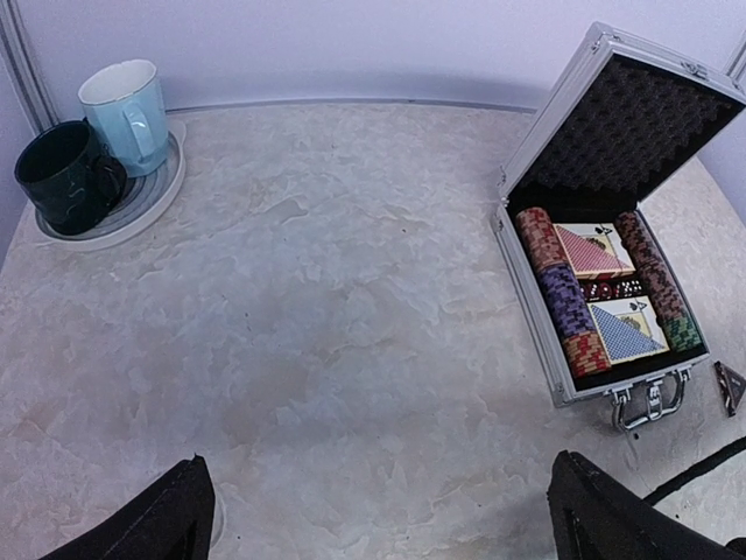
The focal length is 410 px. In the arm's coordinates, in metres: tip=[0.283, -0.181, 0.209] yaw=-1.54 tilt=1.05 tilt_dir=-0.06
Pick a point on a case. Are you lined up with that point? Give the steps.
Case: pixel (633, 107)
Spot straight below the gripper: (335, 510)
Error right in the image: about 0.234 m
Error up in the image: about 0.272 m
Image right, in the arm's axes = (cos(yaw), sin(yaw)) = (cos(-1.54), sin(-1.54)) = (0.031, -1.000)
Image up, in the arm's axes = (-sin(yaw), cos(yaw)) = (1.000, 0.031)
Move = error right * image right + error up * image up = 0.234 * (0.031, -1.000) + 0.272 * (1.000, 0.031) = (0.279, -0.226) m
New position = tip + move = (0.283, -0.181) + (0.279, -0.226) = (0.562, -0.407) m
Length of the move = sqrt(0.279^2 + (-0.226)^2) = 0.359 m
Lined up (within 0.02 m)? 0.359 >= 0.02, so no
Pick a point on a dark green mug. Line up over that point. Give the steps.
Dark green mug: pixel (74, 181)
Spot straight below the gripper: (335, 510)
Error right in the image: about -0.252 m
Error up in the image: about 0.232 m
Image right, in the arm's axes = (cos(yaw), sin(yaw)) = (cos(-1.54), sin(-1.54)) = (0.031, -1.000)
Image up, in the arm's axes = (-sin(yaw), cos(yaw)) = (1.000, 0.031)
Move = error right * image right + error up * image up = -0.252 * (0.031, -1.000) + 0.232 * (1.000, 0.031) = (0.224, 0.259) m
New position = tip + move = (0.283, -0.181) + (0.224, 0.259) = (0.507, 0.078) m
Length of the move = sqrt(0.224^2 + 0.259^2) = 0.342 m
Already lined up (within 0.02 m)? 0.342 >= 0.02, so no
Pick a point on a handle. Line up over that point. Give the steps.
Handle: pixel (135, 117)
Spot straight below the gripper: (335, 510)
Error right in the image: about -0.198 m
Error up in the image: about 0.285 m
Image right, in the arm's axes = (cos(yaw), sin(yaw)) = (cos(-1.54), sin(-1.54)) = (0.031, -1.000)
Image up, in the arm's axes = (-sin(yaw), cos(yaw)) = (1.000, 0.031)
Move = error right * image right + error up * image up = -0.198 * (0.031, -1.000) + 0.285 * (1.000, 0.031) = (0.279, 0.207) m
New position = tip + move = (0.283, -0.181) + (0.279, 0.207) = (0.562, 0.026) m
Length of the move = sqrt(0.279^2 + 0.207^2) = 0.347 m
Already lined up (within 0.02 m)? 0.347 >= 0.02, so no
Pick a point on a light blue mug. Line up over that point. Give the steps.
Light blue mug: pixel (120, 98)
Spot straight below the gripper: (335, 510)
Error right in the image: about -0.213 m
Error up in the image: about 0.291 m
Image right, in the arm's axes = (cos(yaw), sin(yaw)) = (cos(-1.54), sin(-1.54)) = (0.031, -1.000)
Image up, in the arm's axes = (-sin(yaw), cos(yaw)) = (1.000, 0.031)
Move = error right * image right + error up * image up = -0.213 * (0.031, -1.000) + 0.291 * (1.000, 0.031) = (0.284, 0.222) m
New position = tip + move = (0.283, -0.181) + (0.284, 0.222) = (0.567, 0.041) m
Length of the move = sqrt(0.284^2 + 0.222^2) = 0.360 m
Already lined up (within 0.02 m)? 0.360 >= 0.02, so no
